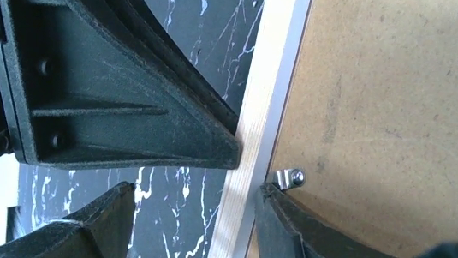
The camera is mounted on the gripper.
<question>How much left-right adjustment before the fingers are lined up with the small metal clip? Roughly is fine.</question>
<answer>0.04 metres right.</answer>
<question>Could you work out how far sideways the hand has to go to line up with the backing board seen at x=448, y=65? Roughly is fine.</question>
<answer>0.07 metres right.</answer>
